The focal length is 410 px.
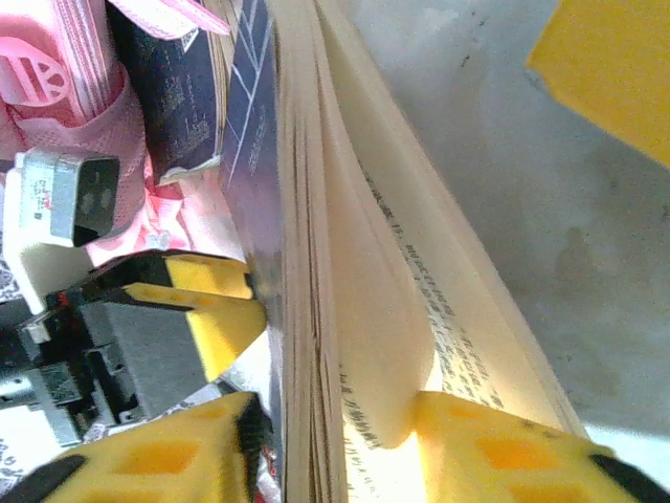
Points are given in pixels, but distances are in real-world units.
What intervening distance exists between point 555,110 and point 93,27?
0.781 ft

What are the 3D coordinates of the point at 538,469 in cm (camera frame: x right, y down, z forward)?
(3.0, 3.3, 6.1)

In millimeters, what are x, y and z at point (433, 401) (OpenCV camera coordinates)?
(20, 31, 83)

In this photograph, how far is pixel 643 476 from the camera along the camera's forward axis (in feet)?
0.190

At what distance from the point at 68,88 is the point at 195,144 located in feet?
0.279

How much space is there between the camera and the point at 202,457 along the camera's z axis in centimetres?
6.5

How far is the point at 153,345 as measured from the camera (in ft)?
0.551

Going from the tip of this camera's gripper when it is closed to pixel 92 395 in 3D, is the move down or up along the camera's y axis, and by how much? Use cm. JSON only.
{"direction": "down", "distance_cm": 2.9}

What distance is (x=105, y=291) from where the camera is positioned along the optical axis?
18.2 centimetres

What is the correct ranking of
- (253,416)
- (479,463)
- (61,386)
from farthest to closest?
(61,386), (253,416), (479,463)

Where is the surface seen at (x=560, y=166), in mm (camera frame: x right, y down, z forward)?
(47, -18, 85)

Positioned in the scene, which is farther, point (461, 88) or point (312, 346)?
point (461, 88)

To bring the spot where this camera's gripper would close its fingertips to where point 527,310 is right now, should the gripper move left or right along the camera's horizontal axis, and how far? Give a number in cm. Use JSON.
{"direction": "right", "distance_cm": 5.0}

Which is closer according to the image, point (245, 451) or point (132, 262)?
point (245, 451)

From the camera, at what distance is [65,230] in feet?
0.584

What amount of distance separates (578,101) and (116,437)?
0.310 ft

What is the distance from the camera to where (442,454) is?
0.227ft

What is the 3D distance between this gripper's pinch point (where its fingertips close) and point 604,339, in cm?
6.3

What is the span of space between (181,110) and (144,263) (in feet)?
0.269

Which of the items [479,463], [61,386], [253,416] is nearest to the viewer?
[479,463]

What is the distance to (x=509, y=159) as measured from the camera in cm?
9.4

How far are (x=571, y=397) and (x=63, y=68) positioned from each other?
0.899 ft

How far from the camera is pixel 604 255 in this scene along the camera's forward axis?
86 mm

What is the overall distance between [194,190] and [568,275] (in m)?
0.271

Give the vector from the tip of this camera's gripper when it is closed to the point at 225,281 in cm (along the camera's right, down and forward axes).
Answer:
(-5.9, -2.0, 11.8)

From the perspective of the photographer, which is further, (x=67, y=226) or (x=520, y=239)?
(x=67, y=226)

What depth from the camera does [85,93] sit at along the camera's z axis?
0.754 ft
